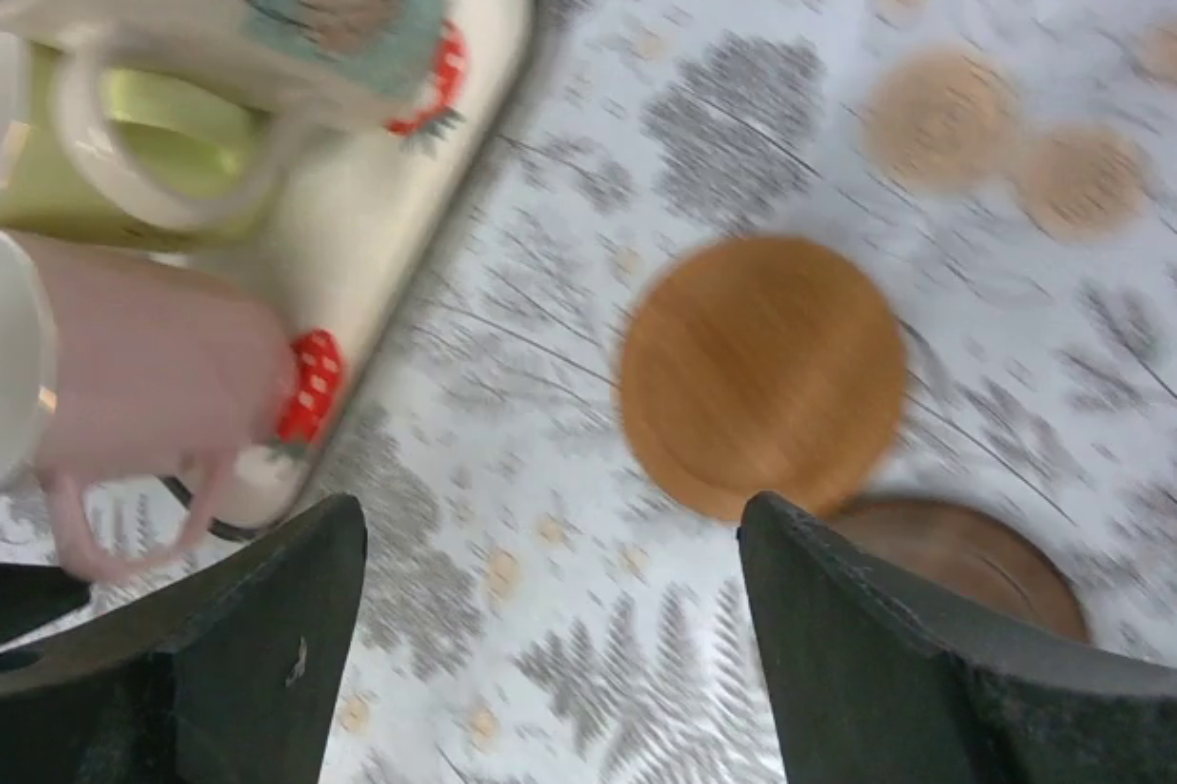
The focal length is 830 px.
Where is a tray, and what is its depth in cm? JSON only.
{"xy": [366, 198], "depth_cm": 32.6}
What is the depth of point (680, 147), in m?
0.269
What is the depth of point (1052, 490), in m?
0.223
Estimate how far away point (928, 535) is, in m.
0.231
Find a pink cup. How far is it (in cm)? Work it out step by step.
Location: (96, 364)
Endpoints: (0, 490), (153, 263)
Span in pixels = √((153 - 0)² + (490 - 263)²) = 274 px
True span ≈ 8.8 cm
Depth = focal length · true span / span in pixels = 830 · 8.8 / 274 = 26.7 cm
